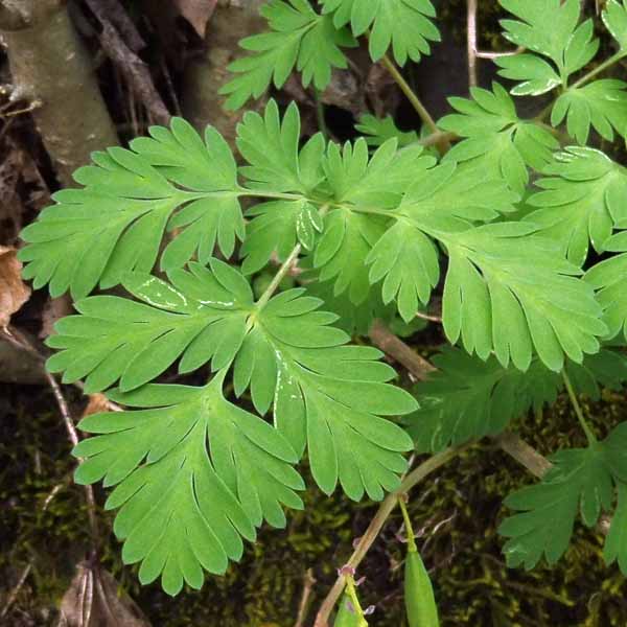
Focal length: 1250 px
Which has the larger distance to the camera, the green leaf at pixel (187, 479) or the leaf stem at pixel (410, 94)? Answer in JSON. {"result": "leaf stem"}
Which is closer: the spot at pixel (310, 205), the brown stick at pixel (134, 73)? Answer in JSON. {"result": "spot at pixel (310, 205)"}
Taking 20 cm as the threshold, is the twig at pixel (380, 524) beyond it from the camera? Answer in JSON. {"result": true}
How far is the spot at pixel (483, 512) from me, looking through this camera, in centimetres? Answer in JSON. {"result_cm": 35.3}
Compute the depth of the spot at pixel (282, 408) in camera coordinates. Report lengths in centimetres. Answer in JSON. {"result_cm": 26.2}
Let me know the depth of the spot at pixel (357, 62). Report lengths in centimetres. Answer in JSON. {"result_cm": 39.9}
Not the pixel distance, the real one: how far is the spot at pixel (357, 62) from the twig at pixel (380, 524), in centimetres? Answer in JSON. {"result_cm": 16.6}
